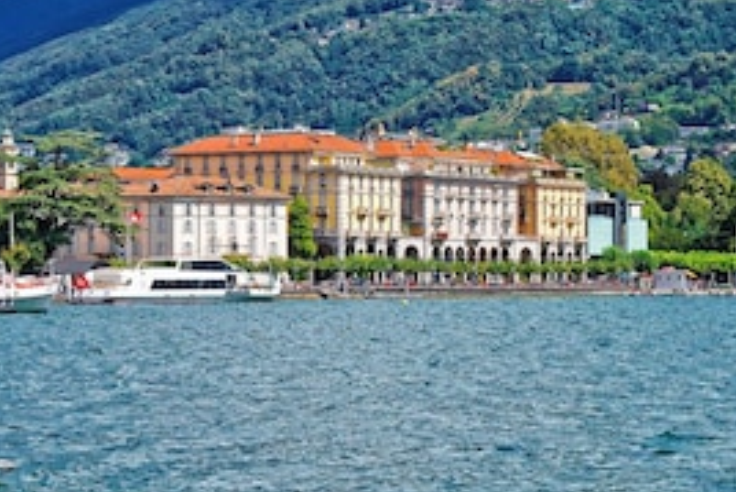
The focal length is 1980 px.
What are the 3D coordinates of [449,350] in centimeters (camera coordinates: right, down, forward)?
(303, 390, 7405)

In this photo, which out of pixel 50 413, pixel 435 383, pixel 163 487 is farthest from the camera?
pixel 435 383

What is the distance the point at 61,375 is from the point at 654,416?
20.5m

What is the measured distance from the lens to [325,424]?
136 feet

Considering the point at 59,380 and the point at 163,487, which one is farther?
the point at 59,380

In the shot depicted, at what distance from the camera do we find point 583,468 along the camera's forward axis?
33.9m

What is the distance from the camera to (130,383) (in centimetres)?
5500

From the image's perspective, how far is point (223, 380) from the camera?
5612 centimetres

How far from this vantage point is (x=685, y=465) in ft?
113

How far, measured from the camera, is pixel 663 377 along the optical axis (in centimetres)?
5876

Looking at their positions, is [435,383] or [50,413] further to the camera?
[435,383]

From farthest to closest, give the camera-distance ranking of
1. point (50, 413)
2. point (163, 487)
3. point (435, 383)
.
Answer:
point (435, 383), point (50, 413), point (163, 487)

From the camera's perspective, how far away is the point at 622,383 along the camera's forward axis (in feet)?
183

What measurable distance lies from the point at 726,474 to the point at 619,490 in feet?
10.5

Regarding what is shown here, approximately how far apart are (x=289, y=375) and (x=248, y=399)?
32.8 feet

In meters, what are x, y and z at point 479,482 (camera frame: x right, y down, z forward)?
(1.77, 3.77, 31.61)

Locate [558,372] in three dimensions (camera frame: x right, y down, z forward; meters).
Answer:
(5.83, 3.86, 60.58)

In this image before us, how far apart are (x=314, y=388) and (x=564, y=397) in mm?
6792

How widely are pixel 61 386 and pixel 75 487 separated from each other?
22821 mm

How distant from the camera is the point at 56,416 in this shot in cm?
4337

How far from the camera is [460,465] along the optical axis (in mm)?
33987

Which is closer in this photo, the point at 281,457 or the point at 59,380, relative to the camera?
the point at 281,457

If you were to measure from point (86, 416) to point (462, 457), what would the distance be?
11.5 m
